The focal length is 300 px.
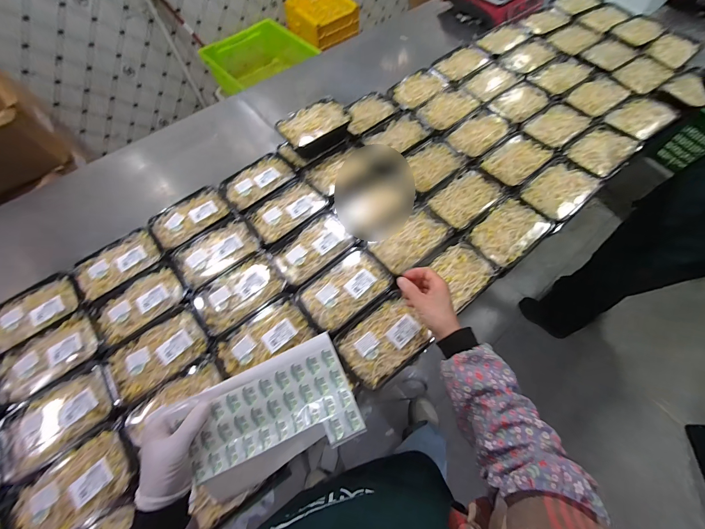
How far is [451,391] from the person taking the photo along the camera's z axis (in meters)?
0.431

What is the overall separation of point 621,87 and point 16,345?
1.597m

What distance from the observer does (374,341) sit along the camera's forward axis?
570 millimetres

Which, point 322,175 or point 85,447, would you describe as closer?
point 85,447

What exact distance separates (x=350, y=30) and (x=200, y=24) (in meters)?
0.940

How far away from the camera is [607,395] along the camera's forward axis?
1.383 m

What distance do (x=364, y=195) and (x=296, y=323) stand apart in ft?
1.156

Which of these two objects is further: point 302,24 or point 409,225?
point 302,24

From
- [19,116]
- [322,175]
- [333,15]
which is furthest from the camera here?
[333,15]

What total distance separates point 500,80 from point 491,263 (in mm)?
646

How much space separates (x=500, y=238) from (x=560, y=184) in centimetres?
22.8

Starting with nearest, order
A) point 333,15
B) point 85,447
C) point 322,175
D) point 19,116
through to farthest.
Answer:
point 85,447, point 322,175, point 19,116, point 333,15

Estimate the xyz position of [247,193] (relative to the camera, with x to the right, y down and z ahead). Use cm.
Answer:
(-26.4, -17.9, 75.4)

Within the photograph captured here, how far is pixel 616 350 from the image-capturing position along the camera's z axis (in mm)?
1404

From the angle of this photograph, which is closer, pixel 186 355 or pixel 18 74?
pixel 186 355

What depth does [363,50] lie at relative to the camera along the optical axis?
1276 millimetres

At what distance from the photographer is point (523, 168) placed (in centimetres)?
75.5

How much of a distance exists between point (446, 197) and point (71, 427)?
2.826 ft

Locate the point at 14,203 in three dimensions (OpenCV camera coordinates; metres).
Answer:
(-1.054, -0.191, 0.937)

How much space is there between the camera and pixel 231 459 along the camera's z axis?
1.162ft

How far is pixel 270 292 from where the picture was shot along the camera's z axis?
0.625 meters

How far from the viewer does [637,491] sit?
4.088 ft

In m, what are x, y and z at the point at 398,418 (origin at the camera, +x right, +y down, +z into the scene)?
(0.206, 0.691, 1.350)
